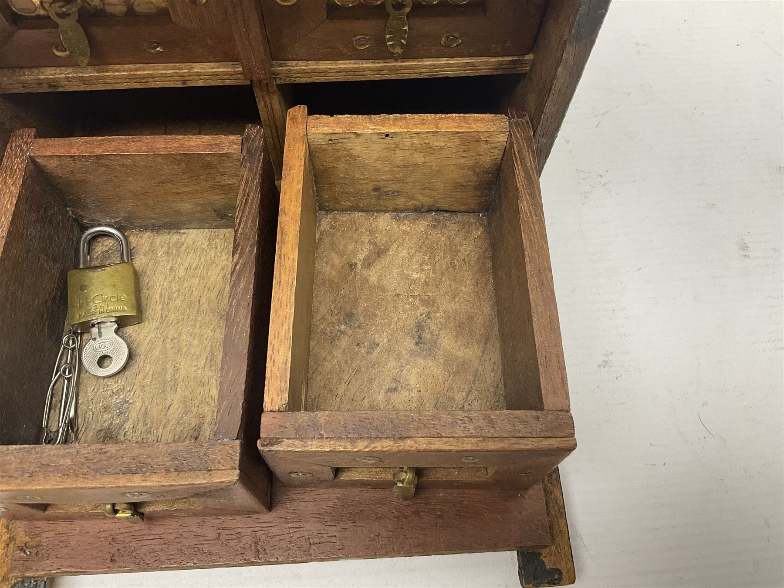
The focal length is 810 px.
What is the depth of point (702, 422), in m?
0.405
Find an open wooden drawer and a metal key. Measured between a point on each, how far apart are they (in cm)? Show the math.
Open wooden drawer: at (412, 304), depth: about 34.7 cm
Metal key: at (104, 349), depth: about 33.7 cm
Difference across the image: about 13.0 cm
Depth difference = 34.7 - 33.7 = 1.0 cm
Distance = sqrt(difference across the image^2 + depth difference^2) = sqrt(13.0^2 + 1.0^2) = 13.0 cm
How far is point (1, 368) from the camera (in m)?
0.303
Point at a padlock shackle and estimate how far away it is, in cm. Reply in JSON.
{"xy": [107, 234], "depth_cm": 35.8}
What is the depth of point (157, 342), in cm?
34.5
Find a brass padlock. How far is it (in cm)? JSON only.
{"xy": [103, 287], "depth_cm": 33.8}
